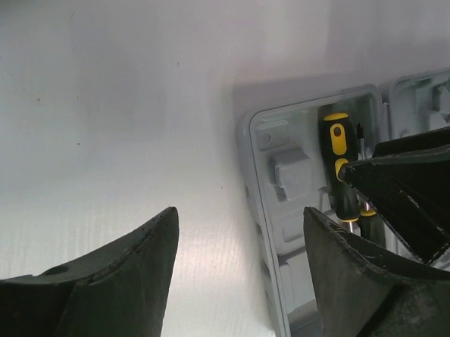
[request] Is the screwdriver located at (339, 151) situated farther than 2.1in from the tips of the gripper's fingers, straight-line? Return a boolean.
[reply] True
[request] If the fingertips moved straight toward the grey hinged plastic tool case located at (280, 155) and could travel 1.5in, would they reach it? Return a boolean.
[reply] False
